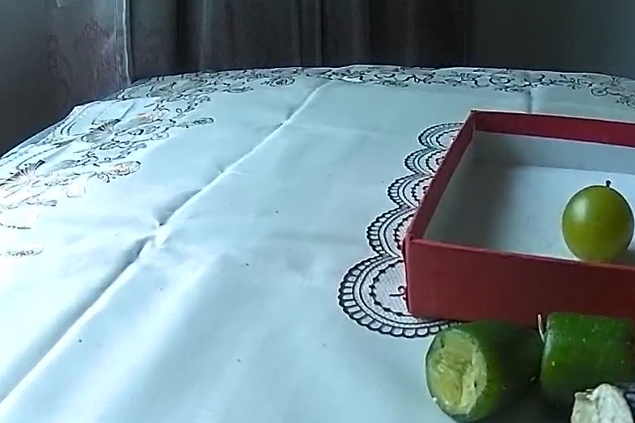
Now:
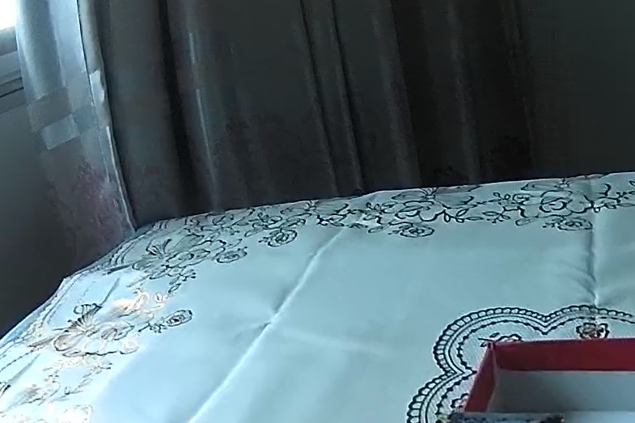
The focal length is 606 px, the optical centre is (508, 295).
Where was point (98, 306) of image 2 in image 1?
[118, 119]
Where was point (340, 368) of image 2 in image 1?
[349, 141]
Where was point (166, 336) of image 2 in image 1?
[192, 130]
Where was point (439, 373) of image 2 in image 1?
[422, 147]
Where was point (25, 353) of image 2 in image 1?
[51, 148]
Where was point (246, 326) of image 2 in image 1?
[265, 123]
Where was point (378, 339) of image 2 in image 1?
[376, 130]
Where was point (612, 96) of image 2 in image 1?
[544, 38]
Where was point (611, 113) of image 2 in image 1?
[540, 53]
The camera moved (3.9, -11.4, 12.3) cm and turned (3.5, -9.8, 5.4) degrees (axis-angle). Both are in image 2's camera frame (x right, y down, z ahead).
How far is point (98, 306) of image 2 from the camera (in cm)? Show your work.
Same point in image 1: (118, 119)
Lens distortion: too large to triangulate
Estimated depth ≈ 41.5 cm
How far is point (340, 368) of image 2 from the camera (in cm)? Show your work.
Same point in image 1: (349, 141)
Lens distortion: too large to triangulate
Estimated depth ≈ 30.9 cm
